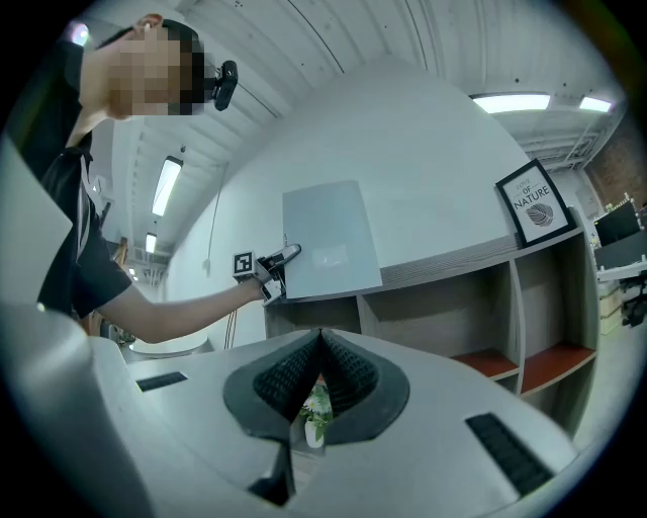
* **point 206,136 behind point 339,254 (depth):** 29 inches
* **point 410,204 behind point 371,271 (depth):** 2 inches
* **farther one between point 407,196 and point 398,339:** point 407,196
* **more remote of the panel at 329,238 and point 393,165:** point 393,165
